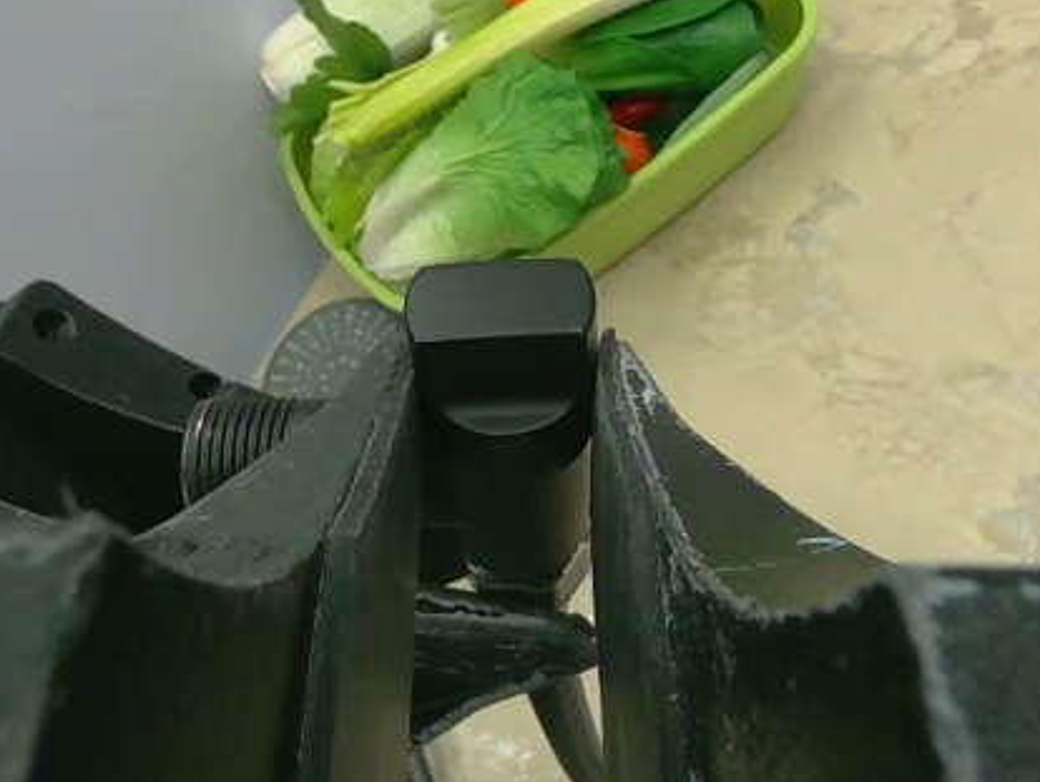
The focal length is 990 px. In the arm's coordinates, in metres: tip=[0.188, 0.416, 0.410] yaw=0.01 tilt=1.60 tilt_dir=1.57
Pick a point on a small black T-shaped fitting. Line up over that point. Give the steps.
Small black T-shaped fitting: pixel (503, 330)
Where the gripper would land: (505, 365)
Gap right in the picture ≈ 0.008 m
Gap up in the picture ≈ -0.010 m, after correcting for the viewing angle (in raw pixels, the point is above the landing spot)
Picture right, in the arm's axes = (cos(yaw), sin(yaw)) = (cos(0.01), sin(0.01)) = (1.000, 0.010)
Picture up, in the arm's axes = (-sin(yaw), cos(yaw)) = (-0.010, 1.000)
Move = gap right × picture right + gap up × picture up = 0.008 × (1.000, 0.010) + (-0.010) × (-0.010, 1.000) = (0.008, -0.010) m
Goal = tip + move = (0.188, 0.416) + (0.008, -0.010) = (0.196, 0.406) m
Length of the move = √(0.008² + (-0.010)²) = 0.013 m
Already lined up (within 0.02 m)? 0.013 < 0.02, so yes
